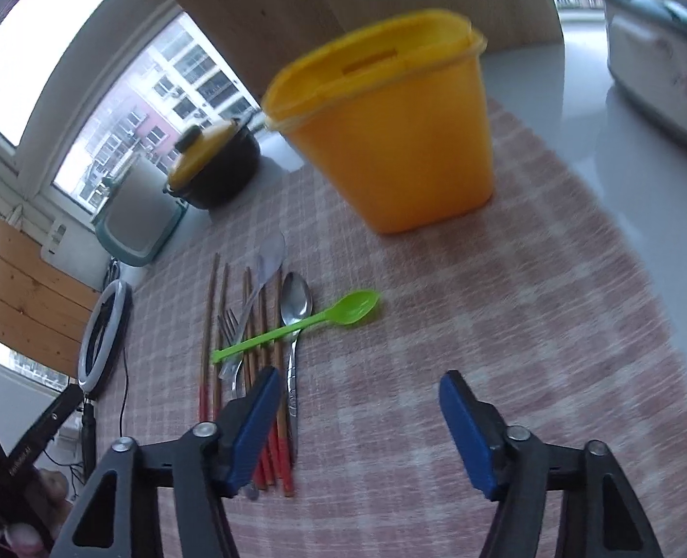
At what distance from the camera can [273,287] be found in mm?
291

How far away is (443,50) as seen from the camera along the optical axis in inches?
4.29

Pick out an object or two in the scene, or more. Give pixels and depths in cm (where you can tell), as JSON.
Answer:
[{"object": "metal spoon", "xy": [296, 304], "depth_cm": 25.6}, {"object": "flowered cooker", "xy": [674, 67]}, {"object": "yellow tub", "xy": [402, 119], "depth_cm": 14.7}]

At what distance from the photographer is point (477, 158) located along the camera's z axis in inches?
7.06

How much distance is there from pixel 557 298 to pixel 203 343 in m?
0.33

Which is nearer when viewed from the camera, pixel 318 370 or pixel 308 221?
pixel 318 370

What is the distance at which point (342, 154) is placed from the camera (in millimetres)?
172

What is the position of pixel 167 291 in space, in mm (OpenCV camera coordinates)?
(-273, 16, 407)

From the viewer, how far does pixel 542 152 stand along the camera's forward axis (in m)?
0.21

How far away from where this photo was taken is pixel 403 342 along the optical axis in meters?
0.20

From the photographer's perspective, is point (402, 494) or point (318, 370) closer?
point (402, 494)

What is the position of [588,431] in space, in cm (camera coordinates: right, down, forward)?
(14.3, 8.8, 11.4)

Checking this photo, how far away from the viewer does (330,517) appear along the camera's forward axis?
162mm

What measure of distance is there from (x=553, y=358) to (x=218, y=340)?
0.30m

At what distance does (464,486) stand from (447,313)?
4.63 inches

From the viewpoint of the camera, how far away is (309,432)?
203 mm

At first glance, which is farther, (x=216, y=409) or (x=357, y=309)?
(x=216, y=409)

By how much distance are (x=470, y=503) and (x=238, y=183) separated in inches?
18.37
